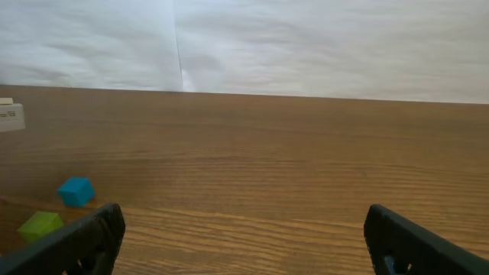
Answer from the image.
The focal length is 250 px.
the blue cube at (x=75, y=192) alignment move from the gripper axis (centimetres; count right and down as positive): -21.7, 13.4
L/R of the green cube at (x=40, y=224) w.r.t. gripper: left
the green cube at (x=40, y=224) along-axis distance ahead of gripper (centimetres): 11.6
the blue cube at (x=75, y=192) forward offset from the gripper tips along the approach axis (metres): 0.169
